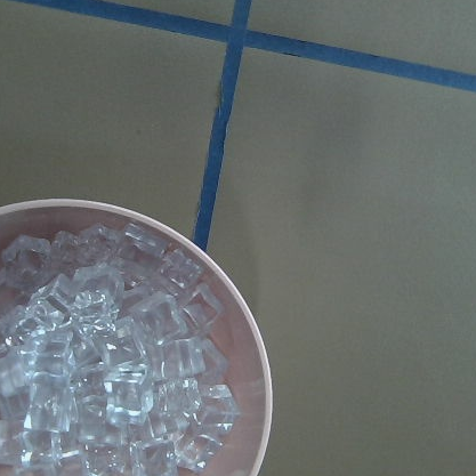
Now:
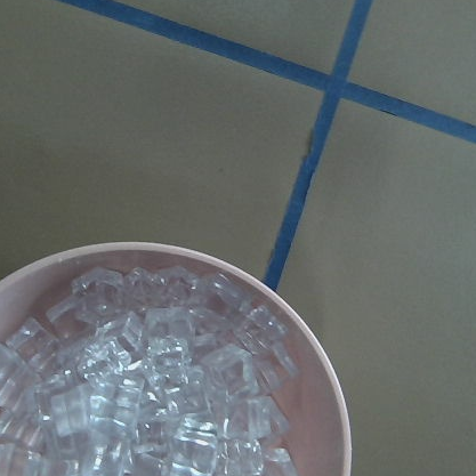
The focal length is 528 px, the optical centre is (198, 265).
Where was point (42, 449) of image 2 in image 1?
out of view
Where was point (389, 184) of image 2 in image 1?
[302, 124]
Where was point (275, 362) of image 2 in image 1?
[204, 304]
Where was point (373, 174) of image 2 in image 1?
[285, 116]
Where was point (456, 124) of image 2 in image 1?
[359, 57]
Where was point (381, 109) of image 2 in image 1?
[284, 52]
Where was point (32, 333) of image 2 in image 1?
out of view
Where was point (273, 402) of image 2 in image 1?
[206, 342]
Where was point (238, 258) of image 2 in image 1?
[166, 214]
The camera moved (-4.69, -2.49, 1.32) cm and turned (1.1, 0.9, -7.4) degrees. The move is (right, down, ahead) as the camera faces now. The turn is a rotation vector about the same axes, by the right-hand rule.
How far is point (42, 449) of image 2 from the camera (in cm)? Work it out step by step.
Match in image 1: out of view, so can't triangulate
Depth by eye ≈ 28.8 cm
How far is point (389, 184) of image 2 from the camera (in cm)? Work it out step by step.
Match in image 1: (302, 124)
Lens distortion: small
Without the rotation = (302, 124) rotated by (-1.1, -0.9, 7.4) degrees = (309, 149)
Disparity in x = 309 - 389 = -80 px
Pixels from centre = 309 - 198 = 111 px
Depth = (focal length × move right - pixels from centre × move ahead) / disparity = (528 × (-4.69) - 111 × 1.32) / (-80) = (-2476.32 - 146.52) / (-80) = -2622.84 / (-80) = 32.8 cm
